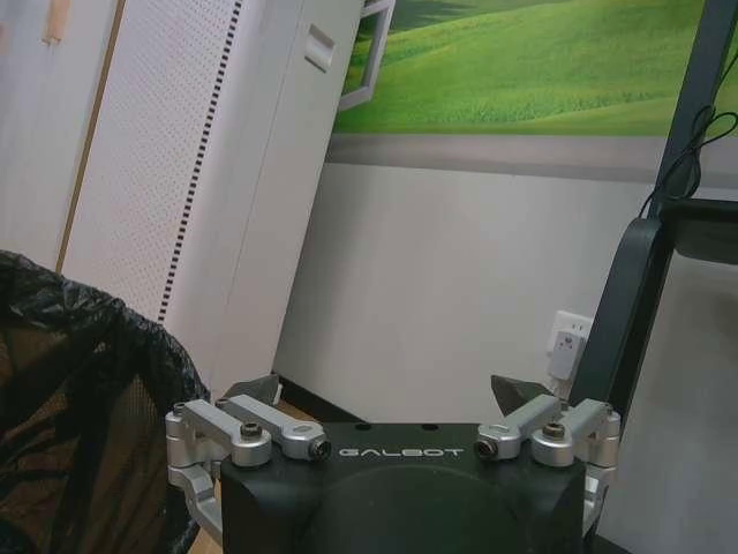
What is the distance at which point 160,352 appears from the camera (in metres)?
0.307

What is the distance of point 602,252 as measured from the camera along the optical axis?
0.820 meters

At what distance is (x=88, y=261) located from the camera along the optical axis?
3.434 ft

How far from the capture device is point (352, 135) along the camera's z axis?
1241 mm

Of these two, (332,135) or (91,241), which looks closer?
(91,241)

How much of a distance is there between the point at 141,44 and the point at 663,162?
42.69 inches

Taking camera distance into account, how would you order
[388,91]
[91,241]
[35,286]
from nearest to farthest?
[35,286]
[91,241]
[388,91]

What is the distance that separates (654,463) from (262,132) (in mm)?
903

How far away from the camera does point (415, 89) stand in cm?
112.9

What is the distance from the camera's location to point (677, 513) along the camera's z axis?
0.709m

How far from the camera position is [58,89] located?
50.74 inches

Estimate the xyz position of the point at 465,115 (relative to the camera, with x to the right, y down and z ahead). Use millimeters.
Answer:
(233, -380, 1033)

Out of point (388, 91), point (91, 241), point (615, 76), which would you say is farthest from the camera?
point (388, 91)

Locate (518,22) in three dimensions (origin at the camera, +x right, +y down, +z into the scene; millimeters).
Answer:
(339, -568, 981)

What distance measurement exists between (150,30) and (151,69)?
0.355ft

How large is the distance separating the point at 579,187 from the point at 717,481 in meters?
0.531

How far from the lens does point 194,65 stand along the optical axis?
86.0 centimetres

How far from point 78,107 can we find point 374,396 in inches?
41.97

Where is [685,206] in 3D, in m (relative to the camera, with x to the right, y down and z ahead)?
(0.363, -0.086, 0.505)

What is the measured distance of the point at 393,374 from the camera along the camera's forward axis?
1.064 meters

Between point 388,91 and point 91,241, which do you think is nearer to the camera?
point 91,241

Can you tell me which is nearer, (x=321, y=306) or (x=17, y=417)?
(x=17, y=417)
